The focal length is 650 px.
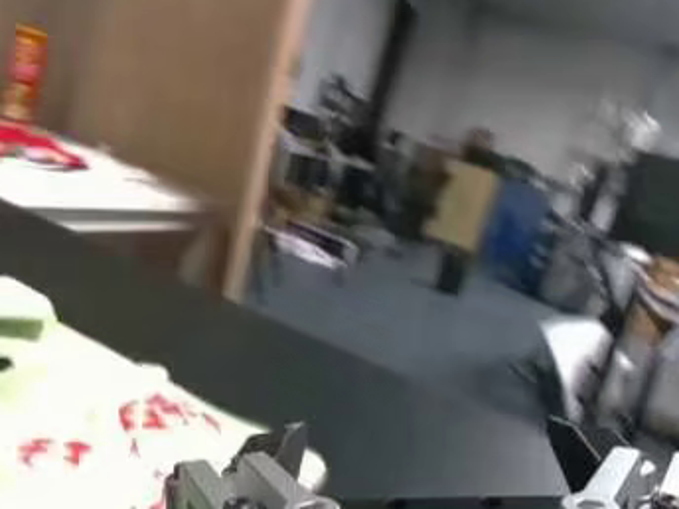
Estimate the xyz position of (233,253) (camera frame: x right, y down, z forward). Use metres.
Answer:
(-0.207, -0.001, 1.324)

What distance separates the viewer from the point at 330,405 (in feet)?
1.506

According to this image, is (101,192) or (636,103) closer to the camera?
(101,192)

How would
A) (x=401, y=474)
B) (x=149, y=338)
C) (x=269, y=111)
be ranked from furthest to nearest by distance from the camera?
(x=269, y=111)
(x=149, y=338)
(x=401, y=474)

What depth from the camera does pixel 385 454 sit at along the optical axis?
414 millimetres

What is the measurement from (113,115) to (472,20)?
5.652 m

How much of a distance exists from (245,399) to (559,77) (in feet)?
21.984

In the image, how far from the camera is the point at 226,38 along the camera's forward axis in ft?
5.179

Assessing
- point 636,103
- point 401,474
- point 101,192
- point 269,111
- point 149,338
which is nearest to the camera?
point 401,474

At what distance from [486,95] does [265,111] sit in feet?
18.066

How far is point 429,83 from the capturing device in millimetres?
6775

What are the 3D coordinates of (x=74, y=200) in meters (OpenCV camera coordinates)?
(-0.345, -0.070, 0.889)

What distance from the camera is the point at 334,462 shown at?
38.5 centimetres

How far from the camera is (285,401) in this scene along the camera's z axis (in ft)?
1.462

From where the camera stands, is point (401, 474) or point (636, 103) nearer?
point (401, 474)

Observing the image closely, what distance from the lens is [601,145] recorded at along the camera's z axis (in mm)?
6420

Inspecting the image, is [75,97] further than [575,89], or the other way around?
[575,89]

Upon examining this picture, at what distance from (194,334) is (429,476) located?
0.214 meters

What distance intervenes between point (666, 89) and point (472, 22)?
2.029m

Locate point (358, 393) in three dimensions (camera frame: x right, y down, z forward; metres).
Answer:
(0.015, 0.107, 0.495)

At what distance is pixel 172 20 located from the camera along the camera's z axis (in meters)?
1.600

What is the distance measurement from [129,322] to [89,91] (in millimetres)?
1328

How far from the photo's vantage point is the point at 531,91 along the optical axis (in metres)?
6.532
